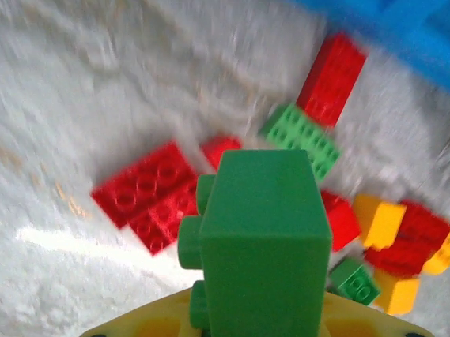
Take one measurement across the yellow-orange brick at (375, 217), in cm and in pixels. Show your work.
Actual size ≈ 4.4 cm
Opposite edges: (366, 246), (381, 199)
Apparent size = √((381 − 366)² + (246 − 199)²) = 49 px
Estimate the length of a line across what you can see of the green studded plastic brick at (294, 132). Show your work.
Actual size ≈ 6.5 cm
Opposite edges: (272, 116), (334, 163)
Apparent size = √((334 − 272)² + (163 − 116)²) = 78 px
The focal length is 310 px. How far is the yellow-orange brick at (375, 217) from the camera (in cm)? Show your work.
Depth = focal length × actual size / apparent size = 310 × 4.4 / 49 = 27.8 cm
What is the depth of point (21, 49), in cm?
18.2
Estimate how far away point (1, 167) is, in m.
0.194
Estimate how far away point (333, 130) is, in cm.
27.0
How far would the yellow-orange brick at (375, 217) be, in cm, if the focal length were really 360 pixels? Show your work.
Depth = focal length × actual size / apparent size = 360 × 4.4 / 49 = 32.3 cm
